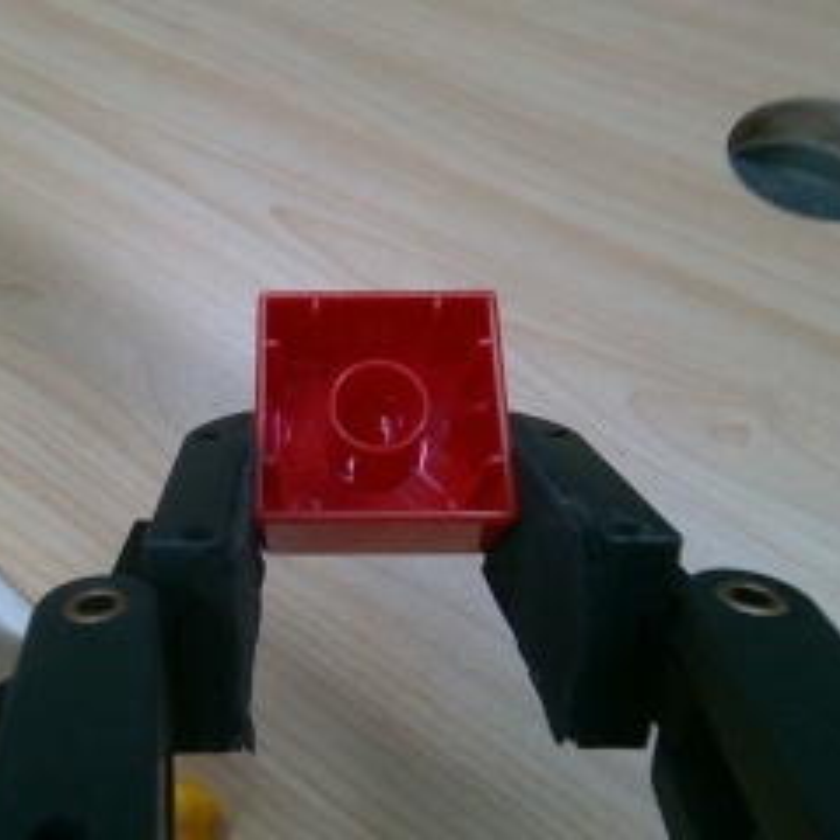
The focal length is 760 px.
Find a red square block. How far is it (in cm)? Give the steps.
Pixel: (379, 411)
Edge pixels: (386, 292), (386, 551)
Size in the image = 551 - 292 = 259 px
Real size ~ 3.3 cm
Depth = focal length * real size / size in the image = 760 * 3.3 / 259 = 9.7 cm
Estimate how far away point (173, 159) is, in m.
0.243
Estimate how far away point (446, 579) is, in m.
0.168
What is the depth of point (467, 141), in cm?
23.3
